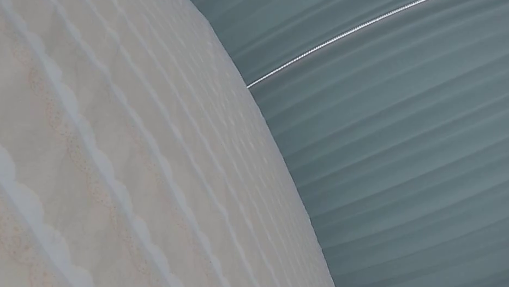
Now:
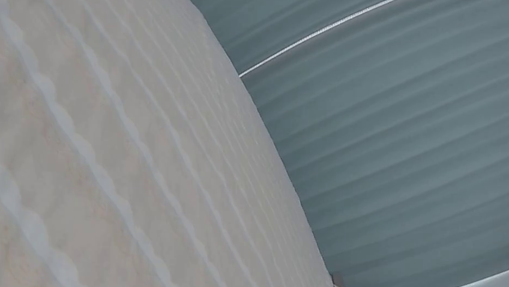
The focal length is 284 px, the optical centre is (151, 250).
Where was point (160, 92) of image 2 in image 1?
[149, 110]
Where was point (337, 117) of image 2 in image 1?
[350, 130]
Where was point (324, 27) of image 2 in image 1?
[336, 35]
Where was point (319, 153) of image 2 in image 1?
[330, 168]
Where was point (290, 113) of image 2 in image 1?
[300, 126]
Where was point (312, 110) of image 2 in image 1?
[323, 123]
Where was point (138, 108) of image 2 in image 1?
[115, 133]
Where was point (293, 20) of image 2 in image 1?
[303, 28]
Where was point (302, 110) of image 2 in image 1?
[313, 122]
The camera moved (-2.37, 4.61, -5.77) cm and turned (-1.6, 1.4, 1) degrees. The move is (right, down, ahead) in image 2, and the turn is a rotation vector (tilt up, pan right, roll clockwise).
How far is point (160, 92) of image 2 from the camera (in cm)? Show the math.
In image 1: (149, 110)
Lens distortion: too large to triangulate
Depth by eye ≈ 33.7 cm
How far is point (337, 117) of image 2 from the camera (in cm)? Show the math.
In image 1: (350, 130)
Lens distortion: too large to triangulate
Depth by eye ≈ 120.8 cm
